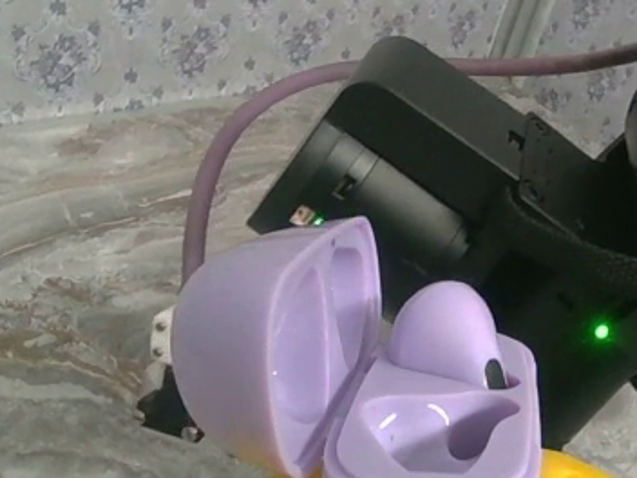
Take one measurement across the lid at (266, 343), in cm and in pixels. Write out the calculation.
True size ≈ 2.5 cm
Edge pixels: (218, 440), (326, 227)
Size in the image = √((326 − 218)² + (440 − 227)²) = 239 px
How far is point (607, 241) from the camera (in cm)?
19.0
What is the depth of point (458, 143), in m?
0.180
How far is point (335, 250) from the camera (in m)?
0.087
